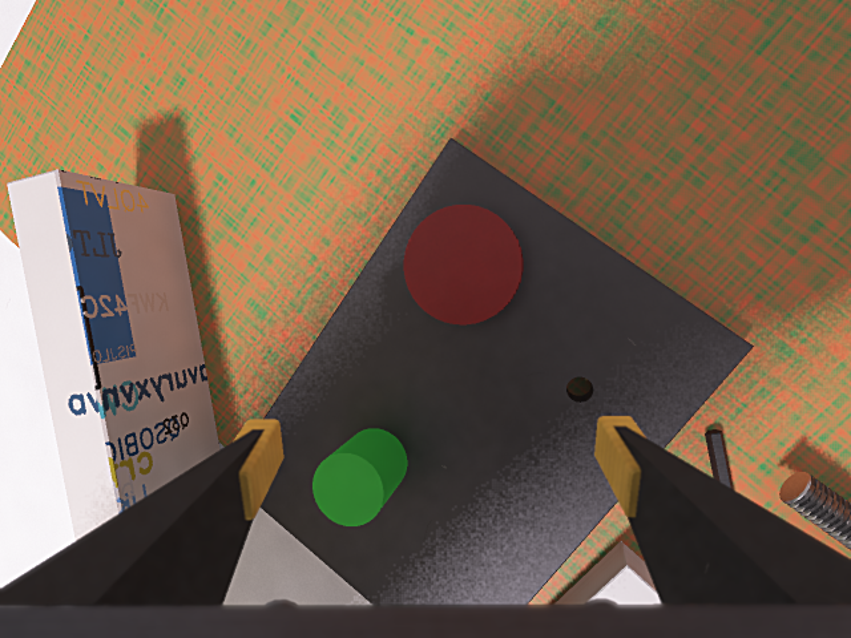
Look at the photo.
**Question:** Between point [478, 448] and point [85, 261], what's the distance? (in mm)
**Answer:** 147

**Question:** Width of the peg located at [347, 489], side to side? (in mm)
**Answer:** 24

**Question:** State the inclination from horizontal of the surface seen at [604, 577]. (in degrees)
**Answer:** 89

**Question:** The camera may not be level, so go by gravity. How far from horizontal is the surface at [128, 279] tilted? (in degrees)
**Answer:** 90

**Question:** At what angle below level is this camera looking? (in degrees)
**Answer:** 76

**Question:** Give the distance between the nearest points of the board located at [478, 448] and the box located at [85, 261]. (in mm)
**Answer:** 7

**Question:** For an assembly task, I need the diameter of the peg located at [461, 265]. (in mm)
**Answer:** 40

